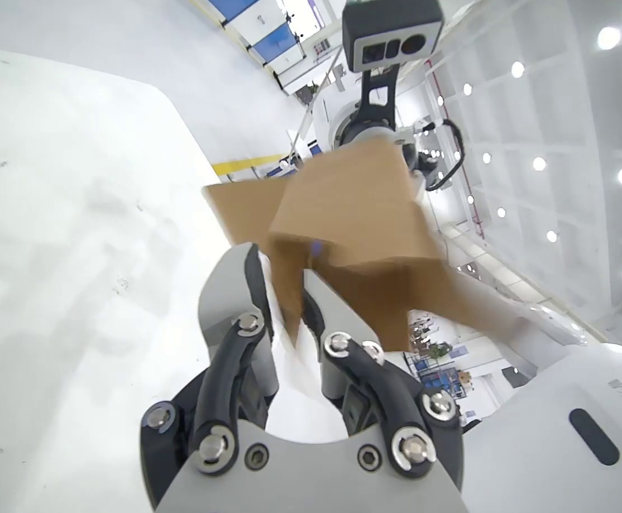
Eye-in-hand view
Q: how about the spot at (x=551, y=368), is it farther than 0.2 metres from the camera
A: Yes.
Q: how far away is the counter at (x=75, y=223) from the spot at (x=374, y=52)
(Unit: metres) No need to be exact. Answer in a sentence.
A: The distance of the spot at (x=374, y=52) from the counter at (x=75, y=223) is about 0.4 metres.
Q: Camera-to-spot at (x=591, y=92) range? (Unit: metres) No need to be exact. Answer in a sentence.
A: The camera sees the spot at (x=591, y=92) at a depth of 3.7 metres.
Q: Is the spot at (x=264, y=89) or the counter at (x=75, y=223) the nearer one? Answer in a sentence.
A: Between the spot at (x=264, y=89) and the counter at (x=75, y=223), the lens is nearest to the counter at (x=75, y=223).
